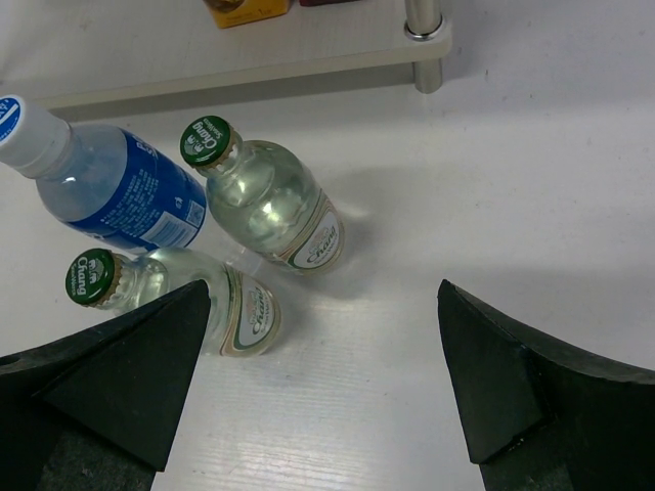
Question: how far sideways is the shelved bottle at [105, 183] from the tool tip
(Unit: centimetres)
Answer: For the shelved bottle at [105, 183]: 11.1 cm to the left.

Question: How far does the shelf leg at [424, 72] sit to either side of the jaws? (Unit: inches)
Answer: 3.0 in to the right or so.

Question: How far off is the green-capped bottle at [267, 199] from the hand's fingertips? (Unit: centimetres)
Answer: 8.6 cm away.

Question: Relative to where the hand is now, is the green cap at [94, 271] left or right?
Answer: I'd say left.

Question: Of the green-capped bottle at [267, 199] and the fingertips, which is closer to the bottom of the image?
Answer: The fingertips are closer to the bottom edge than the green-capped bottle at [267, 199].

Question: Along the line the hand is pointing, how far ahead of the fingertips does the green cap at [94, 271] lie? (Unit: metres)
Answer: 0.025 m forward.

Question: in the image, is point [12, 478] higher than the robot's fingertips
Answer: No.

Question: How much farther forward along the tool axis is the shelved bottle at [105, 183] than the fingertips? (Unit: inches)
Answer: The shelved bottle at [105, 183]: 2.7 in.

